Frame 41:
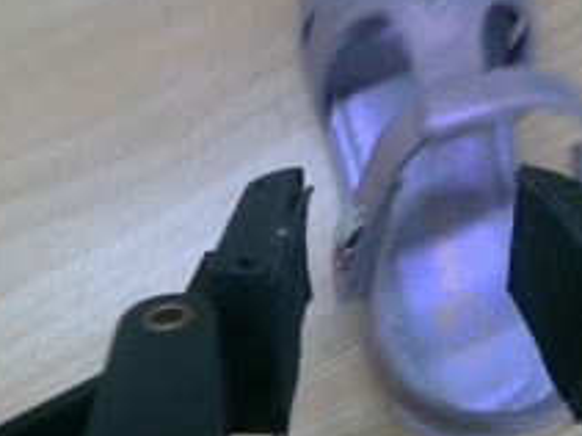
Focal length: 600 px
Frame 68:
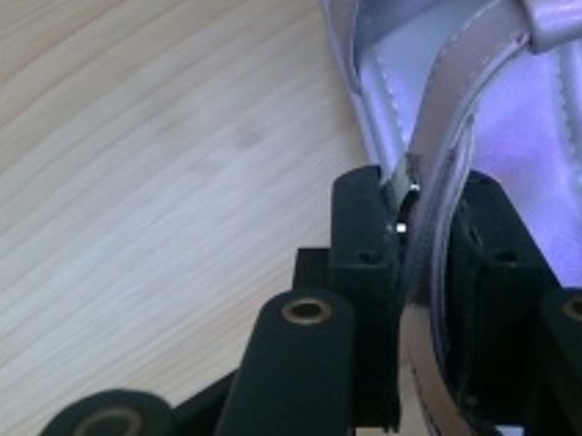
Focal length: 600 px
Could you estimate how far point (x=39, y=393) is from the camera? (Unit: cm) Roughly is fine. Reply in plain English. Roughly 18 cm.
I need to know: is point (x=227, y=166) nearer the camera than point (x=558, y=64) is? no
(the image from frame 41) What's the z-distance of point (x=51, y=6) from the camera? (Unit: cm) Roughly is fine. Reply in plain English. 22 cm from the camera.
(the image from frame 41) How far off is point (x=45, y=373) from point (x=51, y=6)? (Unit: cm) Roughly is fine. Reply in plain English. It comes to 13 cm.
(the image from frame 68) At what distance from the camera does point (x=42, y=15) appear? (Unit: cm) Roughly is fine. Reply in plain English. Approximately 20 cm.
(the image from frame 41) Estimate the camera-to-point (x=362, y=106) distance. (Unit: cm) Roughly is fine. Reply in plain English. Somewhere near 17 cm.
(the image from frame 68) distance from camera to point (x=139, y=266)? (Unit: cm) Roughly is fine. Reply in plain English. That's 18 cm.
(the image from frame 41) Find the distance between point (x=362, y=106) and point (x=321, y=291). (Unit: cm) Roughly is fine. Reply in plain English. Roughly 6 cm.
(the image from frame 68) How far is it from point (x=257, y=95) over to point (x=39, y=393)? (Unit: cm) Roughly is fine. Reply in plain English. Around 11 cm, point to point.
